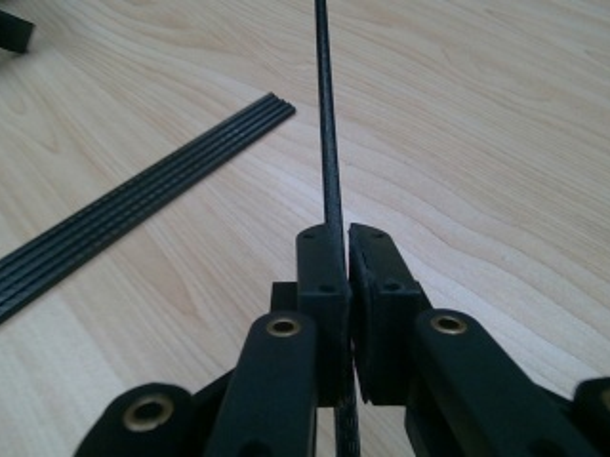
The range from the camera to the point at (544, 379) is 0.161 meters.
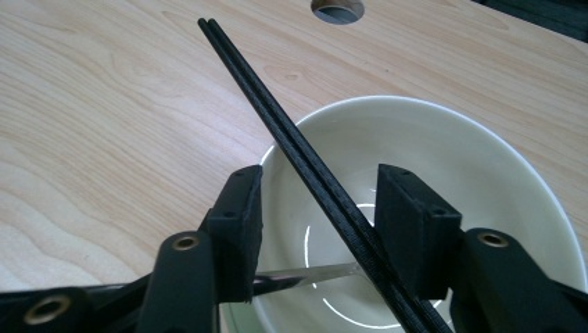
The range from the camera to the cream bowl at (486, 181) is 0.135 meters.
